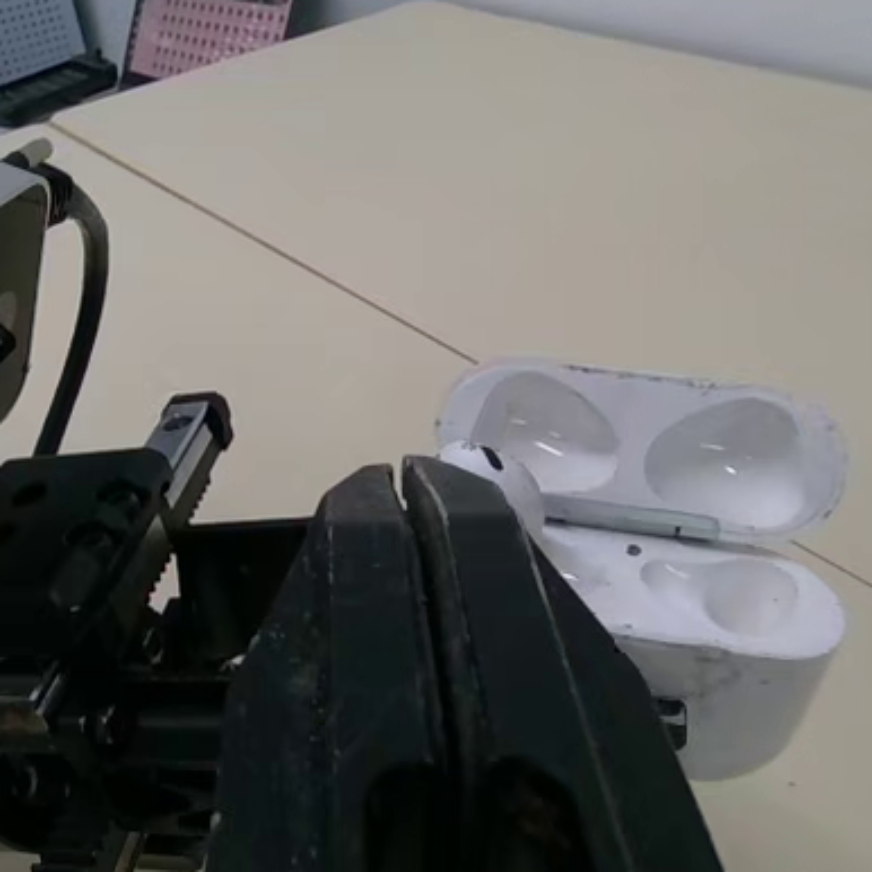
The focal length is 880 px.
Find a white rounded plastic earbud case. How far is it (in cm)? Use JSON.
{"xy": [665, 477], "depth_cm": 10.8}
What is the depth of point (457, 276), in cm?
41.8
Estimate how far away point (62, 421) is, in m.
0.207
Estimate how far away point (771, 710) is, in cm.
9.7
